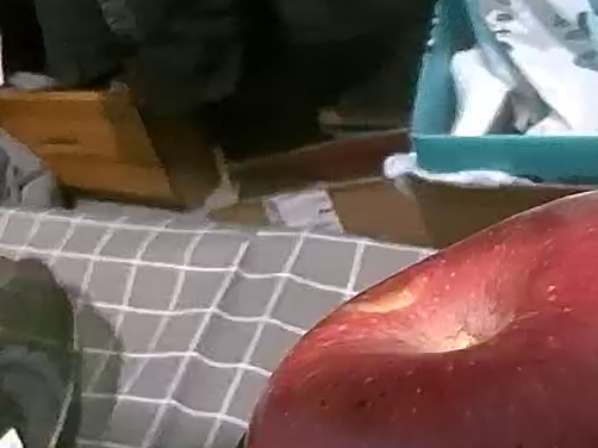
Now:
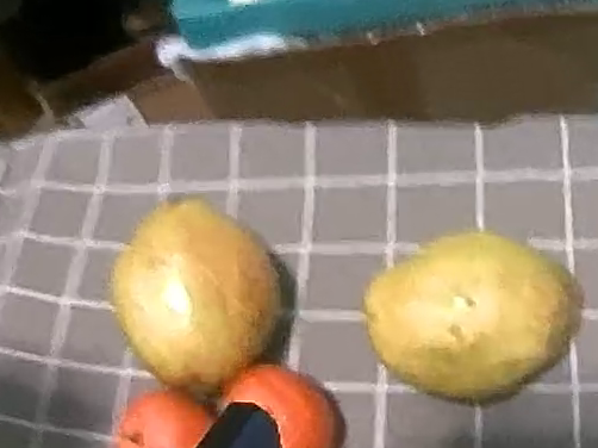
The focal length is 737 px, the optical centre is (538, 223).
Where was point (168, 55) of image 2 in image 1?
[395, 170]
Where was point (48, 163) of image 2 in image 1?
[296, 257]
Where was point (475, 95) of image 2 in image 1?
out of view
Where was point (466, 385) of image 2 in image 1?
out of view
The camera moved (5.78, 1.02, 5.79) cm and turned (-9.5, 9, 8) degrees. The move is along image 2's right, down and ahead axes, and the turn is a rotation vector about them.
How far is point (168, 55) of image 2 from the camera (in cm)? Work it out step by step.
In image 1: (395, 170)
Lens distortion: too large to triangulate
Depth by eye ≈ 48.9 cm
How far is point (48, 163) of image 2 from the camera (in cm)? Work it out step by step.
In image 1: (296, 257)
Lens distortion: too large to triangulate
Depth by eye ≈ 33.8 cm
